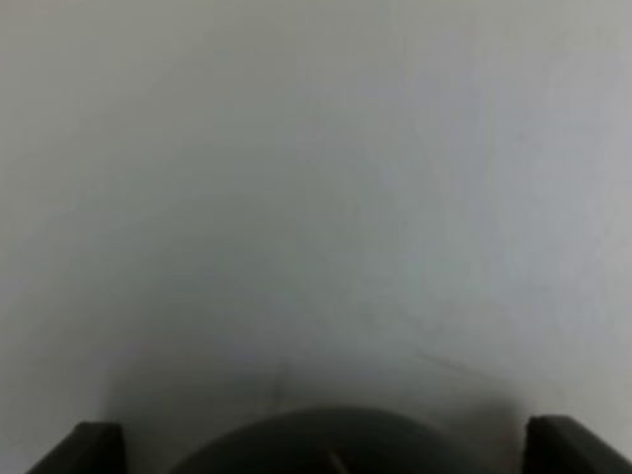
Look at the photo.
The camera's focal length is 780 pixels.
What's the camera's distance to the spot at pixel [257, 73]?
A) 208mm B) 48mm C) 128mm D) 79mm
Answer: C) 128mm
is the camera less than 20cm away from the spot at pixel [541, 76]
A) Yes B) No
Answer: A) Yes
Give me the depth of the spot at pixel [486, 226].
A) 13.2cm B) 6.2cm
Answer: A) 13.2cm
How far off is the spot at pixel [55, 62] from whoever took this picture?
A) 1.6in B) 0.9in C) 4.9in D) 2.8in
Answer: C) 4.9in
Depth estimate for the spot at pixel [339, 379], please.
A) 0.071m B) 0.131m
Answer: B) 0.131m
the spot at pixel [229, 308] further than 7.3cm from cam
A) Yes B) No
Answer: A) Yes
